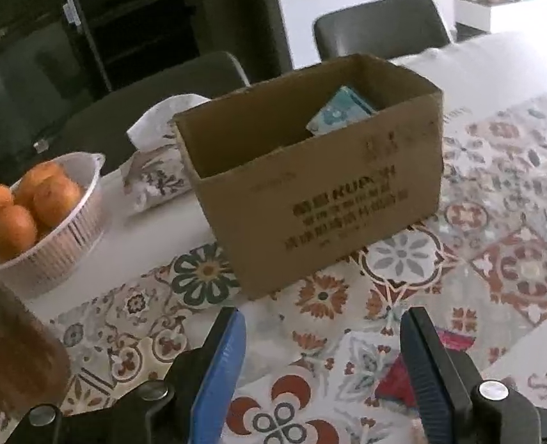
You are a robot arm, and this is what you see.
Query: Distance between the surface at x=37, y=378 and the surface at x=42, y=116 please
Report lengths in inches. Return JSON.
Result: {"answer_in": 53.5}
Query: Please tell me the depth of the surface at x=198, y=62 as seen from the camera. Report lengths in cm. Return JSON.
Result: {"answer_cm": 67.4}
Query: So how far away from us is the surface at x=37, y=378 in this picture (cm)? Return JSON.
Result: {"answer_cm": 33.1}
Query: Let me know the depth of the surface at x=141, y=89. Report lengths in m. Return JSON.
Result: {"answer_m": 0.662}
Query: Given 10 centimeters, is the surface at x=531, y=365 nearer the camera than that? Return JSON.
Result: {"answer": false}
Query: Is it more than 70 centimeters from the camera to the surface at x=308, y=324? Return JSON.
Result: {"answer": false}
